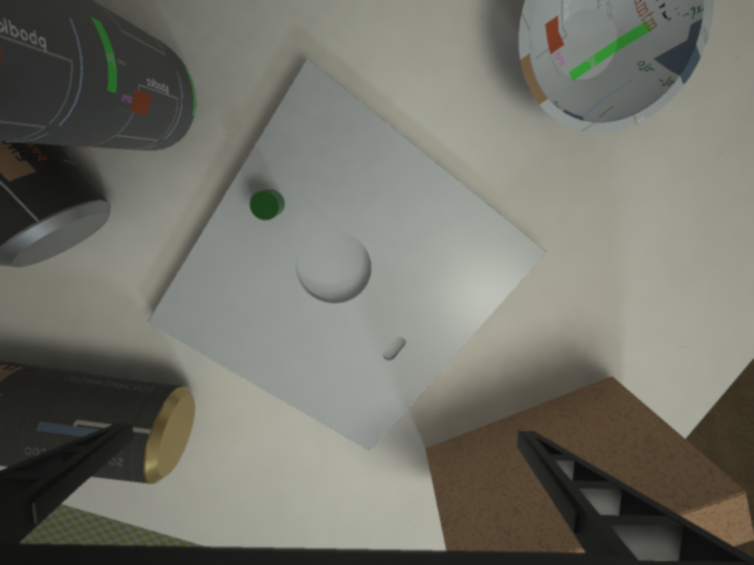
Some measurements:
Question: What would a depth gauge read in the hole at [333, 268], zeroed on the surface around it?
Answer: 0.006 metres

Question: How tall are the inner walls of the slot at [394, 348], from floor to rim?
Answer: 0.003 metres

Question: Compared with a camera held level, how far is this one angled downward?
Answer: 72 degrees

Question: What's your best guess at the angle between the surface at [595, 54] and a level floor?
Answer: 0 degrees

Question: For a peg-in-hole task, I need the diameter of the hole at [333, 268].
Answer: 0.042 metres

